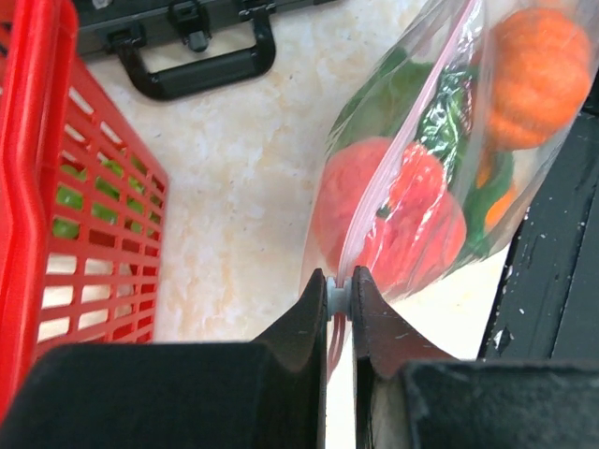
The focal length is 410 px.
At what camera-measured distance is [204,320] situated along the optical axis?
0.38m

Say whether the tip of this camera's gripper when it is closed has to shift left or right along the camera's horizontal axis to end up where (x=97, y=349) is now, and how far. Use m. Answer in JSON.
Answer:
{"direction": "left", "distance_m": 0.034}

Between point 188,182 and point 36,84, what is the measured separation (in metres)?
0.24

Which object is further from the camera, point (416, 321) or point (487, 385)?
point (416, 321)

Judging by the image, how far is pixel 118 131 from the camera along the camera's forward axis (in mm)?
267

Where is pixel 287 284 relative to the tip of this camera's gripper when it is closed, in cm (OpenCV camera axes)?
(-2.6, 3.7, 23.6)

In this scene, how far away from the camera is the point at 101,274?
0.26 meters

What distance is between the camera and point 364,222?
0.508 feet

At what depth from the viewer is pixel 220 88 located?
40.8 centimetres

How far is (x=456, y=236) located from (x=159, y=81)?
1.053 ft

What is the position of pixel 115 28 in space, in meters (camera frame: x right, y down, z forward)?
(-0.157, -0.169, 0.365)

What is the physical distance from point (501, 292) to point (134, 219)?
33.0 centimetres

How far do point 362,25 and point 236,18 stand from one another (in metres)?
0.13

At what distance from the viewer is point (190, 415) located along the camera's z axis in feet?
0.10

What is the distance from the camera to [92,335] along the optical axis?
0.25 metres

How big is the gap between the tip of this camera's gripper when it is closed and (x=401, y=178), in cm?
5.4

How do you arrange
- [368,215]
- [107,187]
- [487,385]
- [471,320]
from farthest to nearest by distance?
[471,320]
[107,187]
[368,215]
[487,385]

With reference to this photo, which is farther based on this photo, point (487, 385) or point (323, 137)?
point (323, 137)

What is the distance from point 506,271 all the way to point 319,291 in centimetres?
32.7

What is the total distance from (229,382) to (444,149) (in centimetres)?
17.2

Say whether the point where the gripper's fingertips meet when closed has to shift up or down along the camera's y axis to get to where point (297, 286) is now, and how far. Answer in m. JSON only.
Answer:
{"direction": "down", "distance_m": 0.039}

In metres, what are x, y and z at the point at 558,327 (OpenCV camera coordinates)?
(0.250, 0.100, 0.364)

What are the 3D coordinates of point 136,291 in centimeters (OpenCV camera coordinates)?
(-12.2, 5.1, 32.0)

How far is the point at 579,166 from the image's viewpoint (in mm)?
381

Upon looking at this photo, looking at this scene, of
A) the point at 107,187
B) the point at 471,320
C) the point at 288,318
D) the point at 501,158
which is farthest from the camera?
the point at 471,320

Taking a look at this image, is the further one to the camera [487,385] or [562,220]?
[562,220]

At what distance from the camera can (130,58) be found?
0.38 m
